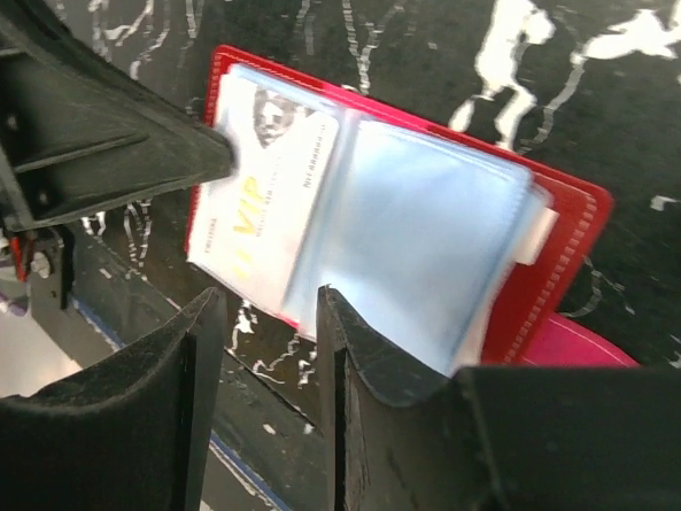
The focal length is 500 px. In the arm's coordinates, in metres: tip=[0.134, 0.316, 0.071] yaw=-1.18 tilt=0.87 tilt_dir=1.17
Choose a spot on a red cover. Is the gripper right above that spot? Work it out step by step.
Red cover: pixel (538, 281)
Where the gripper would land: (355, 257)
Error right in the picture ~ 0.062 m
Error up in the picture ~ 0.003 m
Picture right, in the arm's axes = (cos(yaw), sin(yaw)) = (cos(-1.18), sin(-1.18)) = (0.381, -0.925)
Picture up, in the arm's axes = (-sin(yaw), cos(yaw)) = (0.925, 0.381)
Move = error right * picture right + error up * picture up = 0.062 * (0.381, -0.925) + 0.003 * (0.925, 0.381) = (0.026, -0.056) m
Goal = tip + move = (0.134, 0.316) + (0.026, -0.056) = (0.160, 0.260) m
Distance to move = sqrt(0.026**2 + (-0.056)**2) = 0.062 m
Lined up (within 0.02 m)? 0.062 >= 0.02, so no
